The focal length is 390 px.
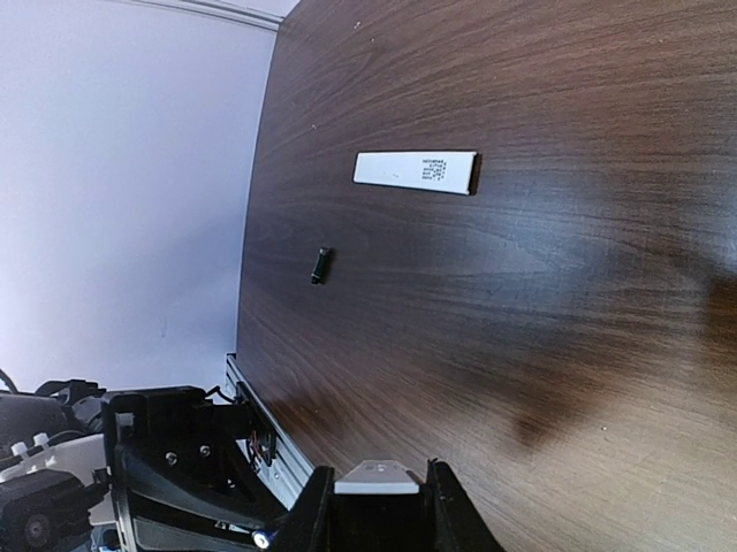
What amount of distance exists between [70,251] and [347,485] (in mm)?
754

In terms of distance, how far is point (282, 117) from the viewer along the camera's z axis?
0.582 metres

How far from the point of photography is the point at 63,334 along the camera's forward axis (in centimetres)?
58.2

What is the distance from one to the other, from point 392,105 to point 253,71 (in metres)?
0.538

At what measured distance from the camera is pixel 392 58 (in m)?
0.331

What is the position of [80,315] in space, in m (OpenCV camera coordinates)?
(-0.563, 0.080, 0.598)

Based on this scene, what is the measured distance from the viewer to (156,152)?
63.9 centimetres

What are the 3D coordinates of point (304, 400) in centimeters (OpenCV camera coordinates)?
(-8.4, 15.3, 45.0)

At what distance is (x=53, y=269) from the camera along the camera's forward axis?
56.0cm

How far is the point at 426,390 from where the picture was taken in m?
0.275

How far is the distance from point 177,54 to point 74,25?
24.0 cm

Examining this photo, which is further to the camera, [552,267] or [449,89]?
[449,89]

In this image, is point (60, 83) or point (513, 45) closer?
point (513, 45)

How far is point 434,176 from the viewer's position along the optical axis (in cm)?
27.4

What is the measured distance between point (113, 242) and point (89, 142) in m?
0.198

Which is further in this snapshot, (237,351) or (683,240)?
(237,351)

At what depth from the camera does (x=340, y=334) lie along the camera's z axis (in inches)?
15.10

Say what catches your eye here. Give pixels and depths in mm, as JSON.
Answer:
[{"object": "small dark battery", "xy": [321, 265], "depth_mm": 411}, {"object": "flat white strip", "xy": [415, 173], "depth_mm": 294}]
